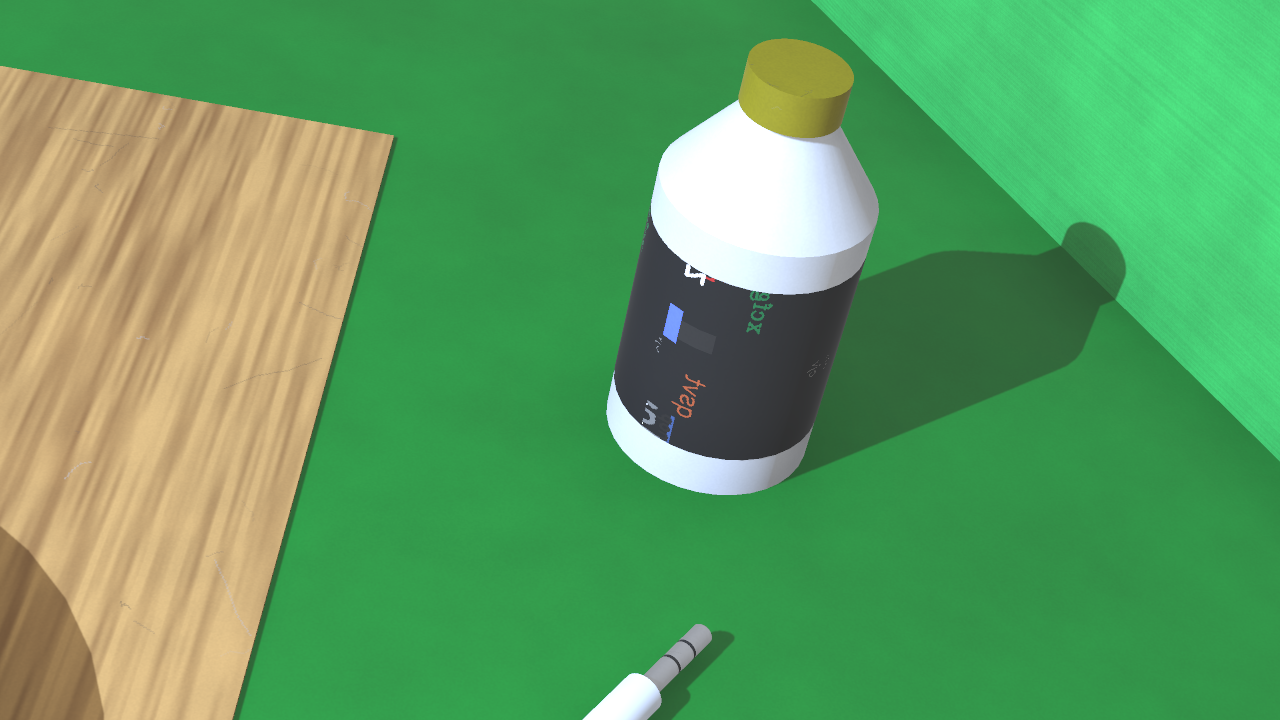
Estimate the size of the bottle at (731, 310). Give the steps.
Actual size ≈ 14.2 cm
Edges: (678, 486), (813, 43)
Size in the image = √((813 - 678)² + (486 - 43)²) = 463 px
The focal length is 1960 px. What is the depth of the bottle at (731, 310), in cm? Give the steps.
Distance = focal length × actual size / size in the image = 1960 × 14.2 / 463 = 60.1 cm
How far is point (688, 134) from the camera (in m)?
0.566
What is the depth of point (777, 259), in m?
0.542
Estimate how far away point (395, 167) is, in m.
0.701
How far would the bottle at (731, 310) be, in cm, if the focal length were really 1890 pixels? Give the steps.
Distance = focal length × actual size / size in the image = 1890 × 14.2 / 463 = 58.0 cm
